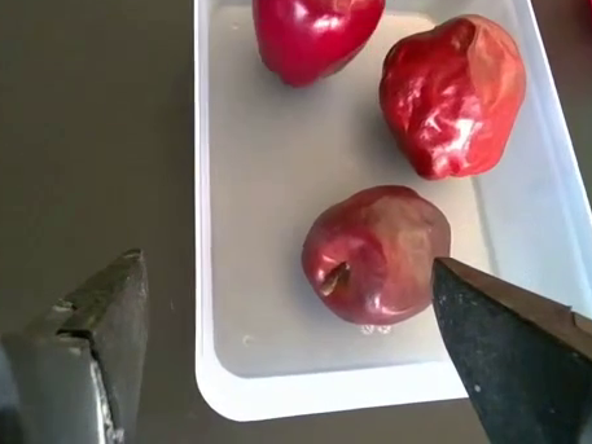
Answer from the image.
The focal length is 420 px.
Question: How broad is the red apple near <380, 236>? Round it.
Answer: Roughly 7 centimetres

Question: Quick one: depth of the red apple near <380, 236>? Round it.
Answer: Roughly 19 centimetres

